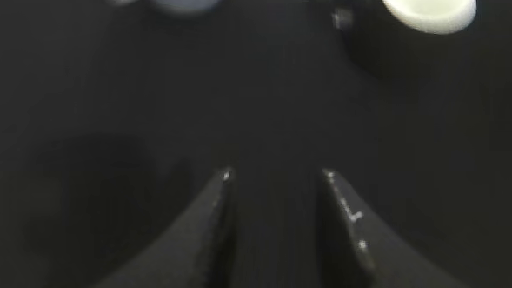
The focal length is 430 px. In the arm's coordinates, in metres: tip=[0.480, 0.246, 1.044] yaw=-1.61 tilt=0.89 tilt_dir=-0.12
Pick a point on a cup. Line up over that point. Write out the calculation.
Cup: pixel (415, 6)
Spot straight below the gripper: (237, 282)
Error right in the picture ≈ 0.138 m
Error up in the picture ≈ 0.210 m
Picture right, in the arm's axes = (cos(yaw), sin(yaw)) = (cos(-1.61), sin(-1.61)) = (-0.039, -0.999)
Picture up, in the arm's axes = (-sin(yaw), cos(yaw)) = (0.999, -0.039)
Move = error right · picture right + error up · picture up = 0.138 · (-0.039, -0.999) + 0.210 · (0.999, -0.039) = (0.204, -0.146) m
Goal = tip + move = (0.480, 0.246) + (0.204, -0.146) = (0.684, 0.100) m
Distance to move = √(0.204² + (-0.146)²) = 0.251 m
Lined up before moving (within 0.02 m)? 0.251 ≥ 0.02, so no
